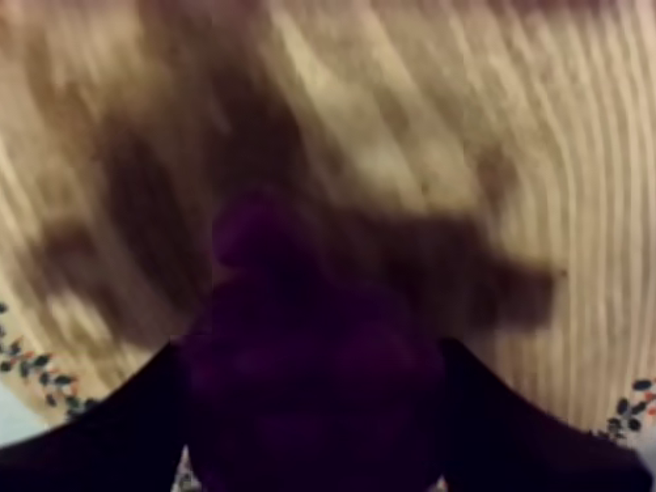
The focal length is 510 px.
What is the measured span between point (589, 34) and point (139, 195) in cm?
12.5

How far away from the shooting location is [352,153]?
0.12 m

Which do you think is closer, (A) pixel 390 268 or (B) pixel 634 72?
(B) pixel 634 72

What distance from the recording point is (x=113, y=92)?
0.12 m

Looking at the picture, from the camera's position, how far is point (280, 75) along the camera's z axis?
0.12m

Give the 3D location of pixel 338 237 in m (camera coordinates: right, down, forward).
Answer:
(0.003, -0.002, 0.136)

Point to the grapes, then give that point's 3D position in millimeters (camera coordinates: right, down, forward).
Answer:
[296, 381], at (-7, 28, 103)

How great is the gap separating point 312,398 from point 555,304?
7.9 cm

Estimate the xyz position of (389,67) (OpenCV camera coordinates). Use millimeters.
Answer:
(14, -42, 114)

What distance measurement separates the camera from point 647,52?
102mm

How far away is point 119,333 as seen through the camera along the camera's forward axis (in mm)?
157

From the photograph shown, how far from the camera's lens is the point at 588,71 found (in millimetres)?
107

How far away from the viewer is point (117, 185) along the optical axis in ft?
0.44

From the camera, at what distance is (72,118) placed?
0.13 meters

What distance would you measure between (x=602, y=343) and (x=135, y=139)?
5.89 inches

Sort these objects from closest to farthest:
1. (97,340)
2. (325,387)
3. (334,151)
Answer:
(325,387) < (334,151) < (97,340)

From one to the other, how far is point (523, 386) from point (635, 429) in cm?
5.2

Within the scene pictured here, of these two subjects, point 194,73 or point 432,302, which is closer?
point 194,73
